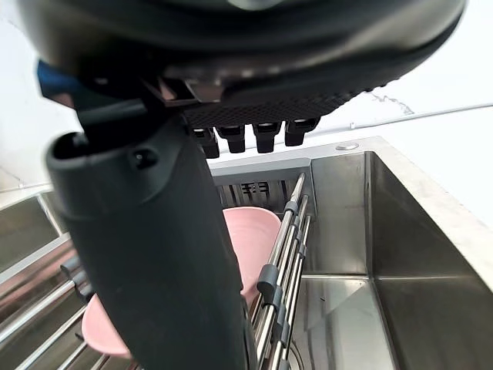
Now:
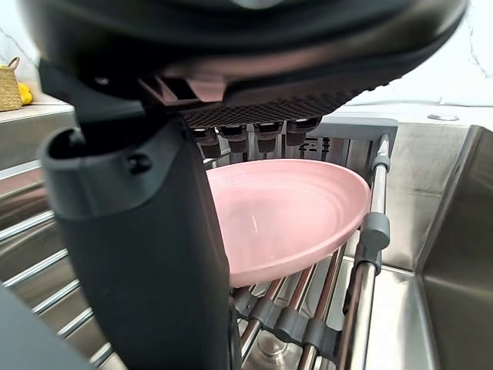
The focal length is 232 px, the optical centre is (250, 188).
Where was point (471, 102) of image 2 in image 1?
[376, 121]
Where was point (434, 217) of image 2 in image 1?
[365, 226]
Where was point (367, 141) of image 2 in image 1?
[294, 178]
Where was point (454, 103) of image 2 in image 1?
[363, 125]
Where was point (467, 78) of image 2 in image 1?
[366, 104]
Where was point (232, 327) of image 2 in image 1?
on the gripper
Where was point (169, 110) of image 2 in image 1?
on the gripper
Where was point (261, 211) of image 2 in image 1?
hidden
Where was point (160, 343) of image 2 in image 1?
on the gripper
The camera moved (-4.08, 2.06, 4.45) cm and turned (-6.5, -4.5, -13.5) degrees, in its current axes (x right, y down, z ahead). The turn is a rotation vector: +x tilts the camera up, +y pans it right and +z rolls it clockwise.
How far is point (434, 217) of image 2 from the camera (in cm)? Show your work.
In image 1: (365, 226)
Lens distortion: small
Without the rotation = (365, 226) rotated by (6.5, 4.5, 13.5) degrees = (377, 229)
Shift in x = 377 − 434 = -57 px
Pixels from centre = 377 − 250 = 127 px
Depth = (focal length × move right − pixels from centre × move ahead) ÷ shift = (232 × (-4.08) − 127 × 4.45) ÷ (-57) = (-946.56 − 565.15) ÷ (-57) = -1511.71 ÷ (-57) = 26.5 cm
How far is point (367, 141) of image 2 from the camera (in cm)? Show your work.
In image 1: (294, 178)
Lens distortion: small
Without the rotation = (294, 178) rotated by (6.5, 4.5, 13.5) degrees = (318, 164)
Shift in x = 318 − 367 = -49 px
Pixels from centre = 318 − 250 = 68 px
Depth = (focal length × move right − pixels from centre × move ahead) ÷ shift = (232 × (-4.08) − 68 × 4.45) ÷ (-49) = (-946.56 − 302.6) ÷ (-49) = -1249.16 ÷ (-49) = 25.5 cm
